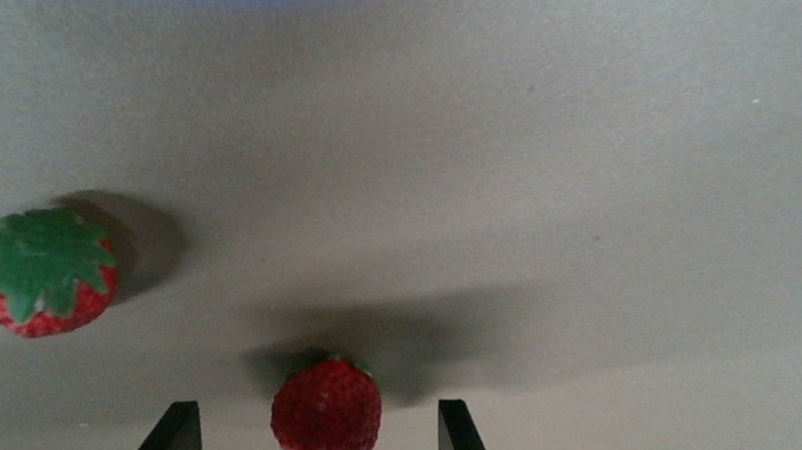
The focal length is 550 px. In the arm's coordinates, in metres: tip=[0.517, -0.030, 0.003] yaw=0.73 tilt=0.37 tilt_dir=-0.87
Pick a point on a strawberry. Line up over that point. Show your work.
Strawberry: at (325, 422)
Spot straight below the gripper: (319, 422)
Gap right in the picture: about 0.003 m
Gap up in the picture: about 0.012 m
Picture right, in the arm's axes = (cos(yaw), sin(yaw)) = (cos(0.73), sin(0.73)) = (0.745, 0.667)
Picture up, in the arm's axes = (-sin(yaw), cos(yaw)) = (-0.667, 0.745)
Move = gap right * picture right + gap up * picture up = 0.003 * (0.745, 0.667) + 0.012 * (-0.667, 0.745) = (-0.006, 0.011) m
New position = tip + move = (0.517, -0.030) + (-0.006, 0.011) = (0.511, -0.019) m
Distance to move = sqrt((-0.006)^2 + 0.011^2) = 0.013 m
Already lined up (within 0.02 m)? 0.013 < 0.02, so yes
